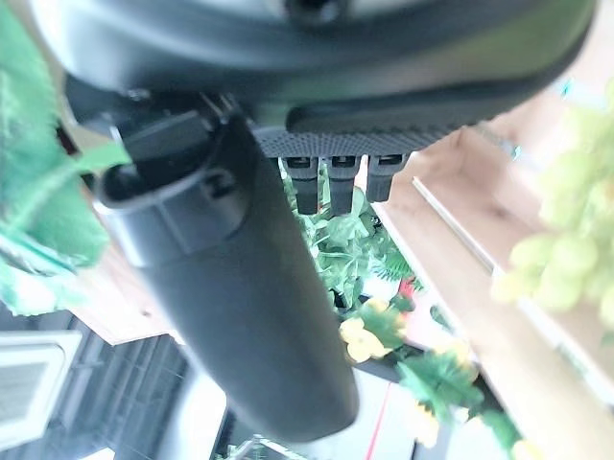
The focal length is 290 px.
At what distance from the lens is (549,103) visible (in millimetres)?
284

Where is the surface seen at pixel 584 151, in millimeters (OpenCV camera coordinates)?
(152, -47, 155)

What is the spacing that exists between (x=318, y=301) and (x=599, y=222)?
0.172 metres

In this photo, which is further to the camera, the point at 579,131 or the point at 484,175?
the point at 484,175

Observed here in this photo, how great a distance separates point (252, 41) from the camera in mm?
42

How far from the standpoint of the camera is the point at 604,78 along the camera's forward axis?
0.233 metres

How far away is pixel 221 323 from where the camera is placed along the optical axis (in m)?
0.063

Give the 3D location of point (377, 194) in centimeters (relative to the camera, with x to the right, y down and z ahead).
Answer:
(4.1, -2.5, 16.1)

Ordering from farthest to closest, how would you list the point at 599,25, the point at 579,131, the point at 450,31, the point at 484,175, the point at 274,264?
the point at 484,175
the point at 599,25
the point at 579,131
the point at 274,264
the point at 450,31

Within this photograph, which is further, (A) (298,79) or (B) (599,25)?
(B) (599,25)

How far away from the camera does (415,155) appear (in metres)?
0.380

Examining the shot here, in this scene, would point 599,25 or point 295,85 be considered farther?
point 599,25

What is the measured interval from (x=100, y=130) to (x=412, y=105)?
0.057 m

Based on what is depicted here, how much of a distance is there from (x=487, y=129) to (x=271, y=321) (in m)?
0.413

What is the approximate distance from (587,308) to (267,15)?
0.335 m

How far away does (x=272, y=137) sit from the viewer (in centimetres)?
8.4

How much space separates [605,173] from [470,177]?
0.281 meters

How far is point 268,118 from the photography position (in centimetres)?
6.2

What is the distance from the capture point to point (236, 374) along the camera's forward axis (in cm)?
7.0

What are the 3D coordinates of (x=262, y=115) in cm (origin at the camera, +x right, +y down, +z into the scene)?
(-0.9, -2.6, 6.1)

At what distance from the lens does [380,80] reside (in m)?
0.047

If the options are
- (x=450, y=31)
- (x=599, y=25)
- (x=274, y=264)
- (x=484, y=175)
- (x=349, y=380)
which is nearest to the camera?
(x=450, y=31)

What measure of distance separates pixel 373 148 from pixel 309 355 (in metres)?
0.064
